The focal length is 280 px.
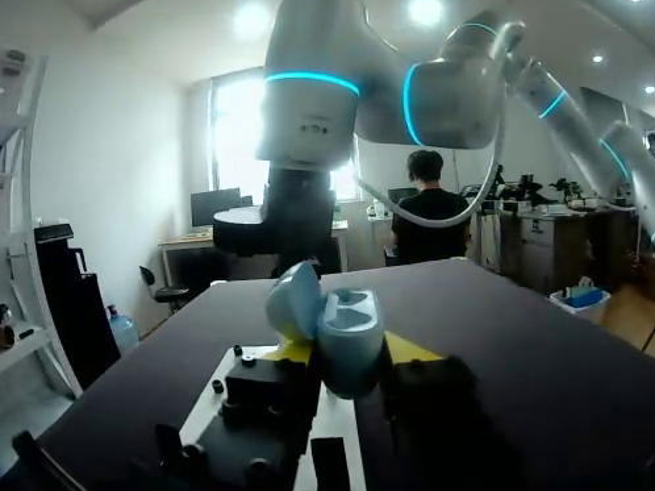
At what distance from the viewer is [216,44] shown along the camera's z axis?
1.937m

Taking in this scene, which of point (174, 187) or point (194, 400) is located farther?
point (174, 187)

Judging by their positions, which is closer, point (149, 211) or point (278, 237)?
point (278, 237)

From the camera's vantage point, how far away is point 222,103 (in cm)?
268.9

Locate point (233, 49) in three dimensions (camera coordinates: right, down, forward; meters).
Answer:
(-0.967, -1.884, 2.097)

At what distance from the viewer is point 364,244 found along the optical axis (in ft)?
8.242

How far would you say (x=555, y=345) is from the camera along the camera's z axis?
0.229 meters

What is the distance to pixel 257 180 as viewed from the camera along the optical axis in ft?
9.334

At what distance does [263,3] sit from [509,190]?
238.5 centimetres

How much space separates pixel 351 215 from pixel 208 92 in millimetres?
2188

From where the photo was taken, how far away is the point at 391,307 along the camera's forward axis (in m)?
0.451

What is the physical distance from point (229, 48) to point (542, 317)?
295.7 centimetres

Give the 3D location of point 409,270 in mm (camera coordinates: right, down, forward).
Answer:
(195, 61, 641)

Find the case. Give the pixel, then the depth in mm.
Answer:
[350, 332], 99 mm

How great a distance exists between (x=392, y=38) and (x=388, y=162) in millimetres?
1346

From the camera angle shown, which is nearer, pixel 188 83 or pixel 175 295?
pixel 175 295

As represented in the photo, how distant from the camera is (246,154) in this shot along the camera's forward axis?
9.172 ft

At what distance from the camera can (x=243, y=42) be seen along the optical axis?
79.79 inches
